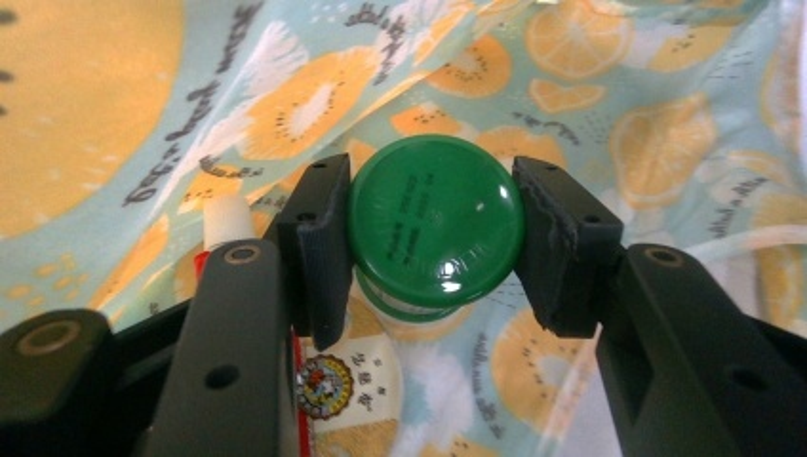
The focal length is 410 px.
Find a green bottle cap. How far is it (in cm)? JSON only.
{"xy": [434, 223], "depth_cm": 9.7}
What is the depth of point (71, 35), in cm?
18.7
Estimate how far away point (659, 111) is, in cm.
17.8
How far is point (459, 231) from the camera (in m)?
0.10
